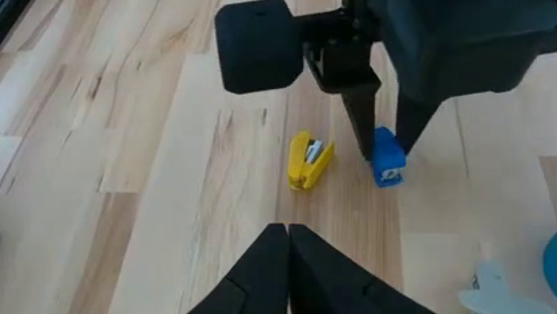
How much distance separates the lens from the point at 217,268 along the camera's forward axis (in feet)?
0.877

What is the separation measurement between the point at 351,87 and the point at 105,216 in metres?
0.195

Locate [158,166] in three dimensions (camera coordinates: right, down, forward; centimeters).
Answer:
(-9.1, 0.8, 32.2)

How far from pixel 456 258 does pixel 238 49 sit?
0.170 metres

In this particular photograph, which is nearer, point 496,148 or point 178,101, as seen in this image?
point 496,148

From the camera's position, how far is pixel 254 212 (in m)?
0.288

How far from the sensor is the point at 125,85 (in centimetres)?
38.3

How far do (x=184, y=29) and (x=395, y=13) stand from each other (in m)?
0.292

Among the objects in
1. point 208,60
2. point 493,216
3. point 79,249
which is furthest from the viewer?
point 208,60

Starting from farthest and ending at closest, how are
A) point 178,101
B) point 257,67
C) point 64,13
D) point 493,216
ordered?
1. point 64,13
2. point 178,101
3. point 493,216
4. point 257,67

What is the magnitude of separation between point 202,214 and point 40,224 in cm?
12.5

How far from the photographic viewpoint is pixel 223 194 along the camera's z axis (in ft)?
0.982

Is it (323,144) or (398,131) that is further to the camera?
(323,144)

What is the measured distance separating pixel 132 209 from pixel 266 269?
0.248m

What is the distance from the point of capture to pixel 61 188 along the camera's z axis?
0.321 metres

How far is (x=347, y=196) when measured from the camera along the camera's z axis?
286 millimetres

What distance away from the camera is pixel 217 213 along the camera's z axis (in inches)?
11.45

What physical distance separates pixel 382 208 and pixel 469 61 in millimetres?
138

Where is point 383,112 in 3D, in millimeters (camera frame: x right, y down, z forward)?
(77, -33, 326)

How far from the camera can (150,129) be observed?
34.6cm

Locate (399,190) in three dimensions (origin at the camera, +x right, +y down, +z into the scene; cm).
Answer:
(7.7, 2.2, 28.4)

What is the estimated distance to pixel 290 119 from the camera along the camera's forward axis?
33.2 centimetres

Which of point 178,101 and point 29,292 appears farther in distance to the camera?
point 178,101
